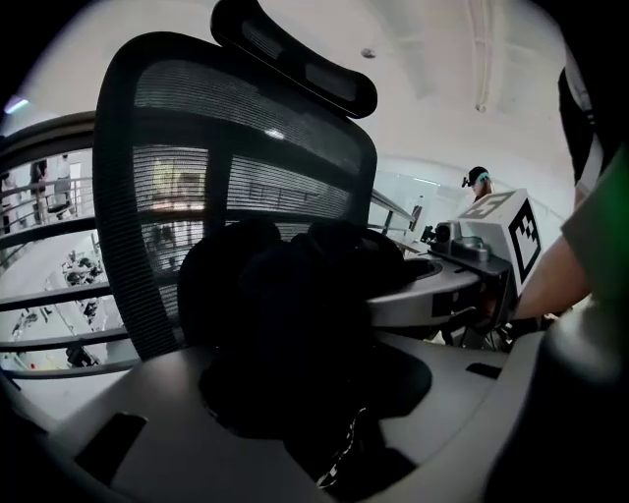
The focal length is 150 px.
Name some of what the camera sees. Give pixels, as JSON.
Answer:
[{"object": "backrest", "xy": [246, 147]}, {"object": "black bag", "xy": [294, 315]}, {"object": "cap", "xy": [479, 179]}]

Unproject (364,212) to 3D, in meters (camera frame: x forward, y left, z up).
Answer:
(0.374, -0.130, 0.103)

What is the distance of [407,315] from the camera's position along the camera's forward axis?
8.1 centimetres

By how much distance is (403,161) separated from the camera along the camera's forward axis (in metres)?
2.676

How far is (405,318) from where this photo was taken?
3.20 inches

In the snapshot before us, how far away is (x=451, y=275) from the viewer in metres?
0.086

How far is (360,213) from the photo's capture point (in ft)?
1.231

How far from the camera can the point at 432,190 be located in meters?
2.948

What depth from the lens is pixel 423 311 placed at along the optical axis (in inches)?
3.04

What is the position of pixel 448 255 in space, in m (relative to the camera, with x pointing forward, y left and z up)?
(0.118, -0.133, -0.004)

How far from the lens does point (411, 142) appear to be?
224.6 cm
